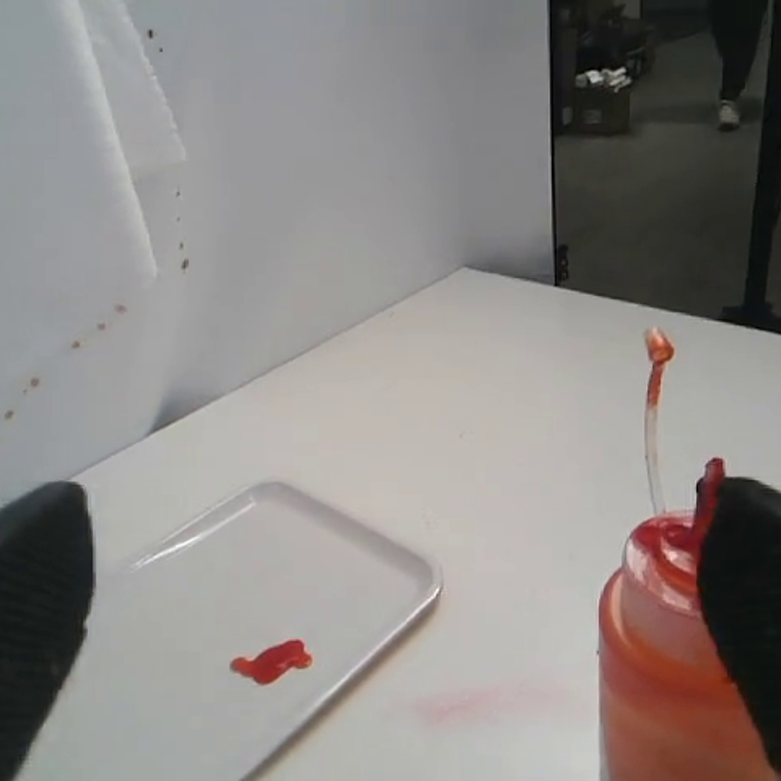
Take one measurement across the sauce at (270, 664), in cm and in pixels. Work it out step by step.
Physical span ≈ 4.1 cm
Endpoints: (240, 675), (310, 651)
Span in the image = sqrt((310 - 240)^2 + (675 - 651)^2) = 74 px
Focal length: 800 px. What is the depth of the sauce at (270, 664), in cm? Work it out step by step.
Distance = focal length * physical span / span in the image = 800 * 4.1 / 74 = 44.3 cm
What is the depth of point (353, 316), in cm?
85.3
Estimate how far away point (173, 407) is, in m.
0.725
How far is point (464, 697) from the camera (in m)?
0.426
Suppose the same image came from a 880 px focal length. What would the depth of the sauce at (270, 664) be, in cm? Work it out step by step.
Distance = focal length * physical span / span in the image = 880 * 4.1 / 74 = 48.8 cm
